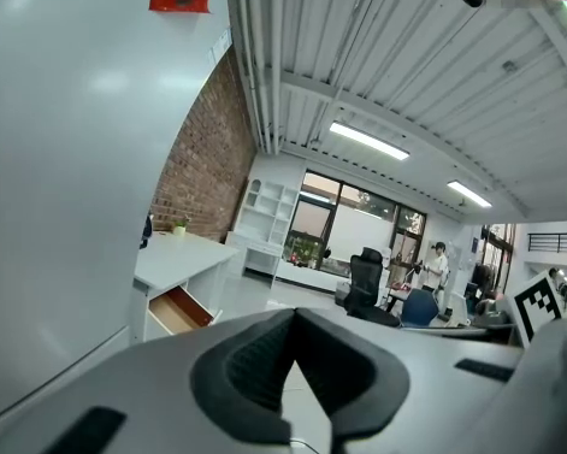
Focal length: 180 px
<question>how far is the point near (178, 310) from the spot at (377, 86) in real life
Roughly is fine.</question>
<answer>It's about 2.7 m.</answer>
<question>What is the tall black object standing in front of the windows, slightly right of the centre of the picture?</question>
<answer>It is a black office chair with a headrest.</answer>
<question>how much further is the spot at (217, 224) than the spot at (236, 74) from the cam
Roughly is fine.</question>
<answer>1.1 m, approximately.</answer>
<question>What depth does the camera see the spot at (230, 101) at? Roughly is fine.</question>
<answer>1.7 m from the camera.</answer>
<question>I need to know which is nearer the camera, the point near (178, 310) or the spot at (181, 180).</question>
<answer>The closer one is the point near (178, 310).</answer>
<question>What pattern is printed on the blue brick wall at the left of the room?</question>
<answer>The brick wall is reddish-brown, not blue.</answer>
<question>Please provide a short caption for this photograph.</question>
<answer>Gripper's view of a bright office workspace</answer>
